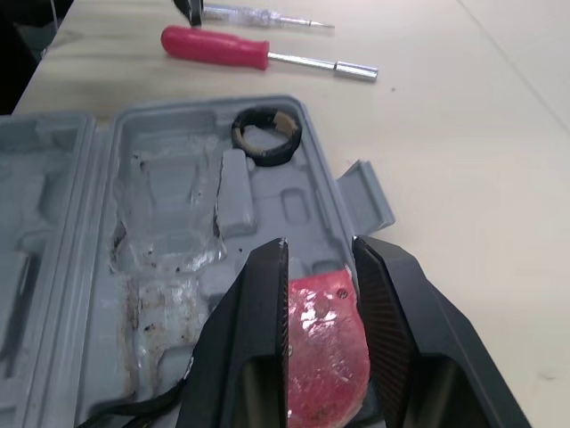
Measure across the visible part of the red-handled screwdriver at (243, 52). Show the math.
True size ≈ 17.8 cm
Endpoints: (161, 39), (377, 75)
Apparent size = sqrt((377 - 161)^2 + (75 - 39)^2) = 219 px
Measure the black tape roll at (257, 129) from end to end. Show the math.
True size ≈ 4.5 cm
Endpoints: (236, 116), (293, 153)
Apparent size = sqrt((293 - 236)^2 + (153 - 116)^2) = 68 px
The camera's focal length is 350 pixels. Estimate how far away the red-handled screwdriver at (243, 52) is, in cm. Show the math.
Depth = focal length * true size / apparent size = 350 * 17.8 / 219 = 28.4 cm
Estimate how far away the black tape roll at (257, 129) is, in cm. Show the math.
Depth = focal length * true size / apparent size = 350 * 4.5 / 68 = 23.2 cm
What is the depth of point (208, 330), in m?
0.066
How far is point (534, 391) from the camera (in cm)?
15.8
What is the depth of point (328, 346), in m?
0.138
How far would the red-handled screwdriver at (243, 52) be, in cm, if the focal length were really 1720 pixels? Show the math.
Depth = focal length * true size / apparent size = 1720 * 17.8 / 219 = 139.8 cm
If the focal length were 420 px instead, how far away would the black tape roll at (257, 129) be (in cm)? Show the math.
Depth = focal length * true size / apparent size = 420 * 4.5 / 68 = 27.8 cm
